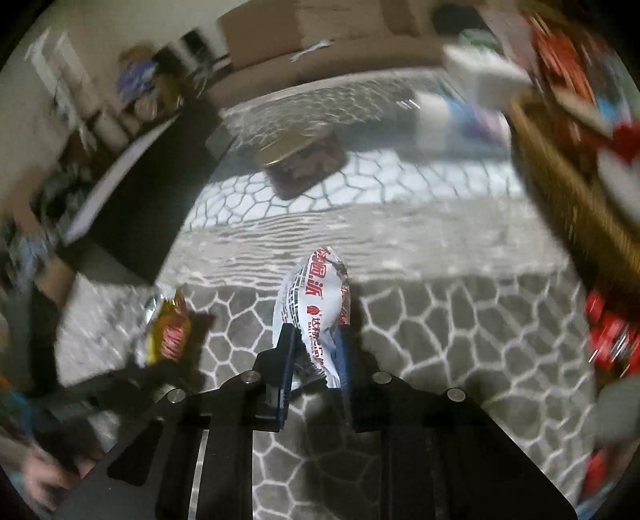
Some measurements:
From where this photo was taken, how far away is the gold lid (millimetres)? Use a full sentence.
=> Measured from the camera, the gold lid is 238 mm away.
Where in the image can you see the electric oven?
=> This photo doesn't show any electric oven.
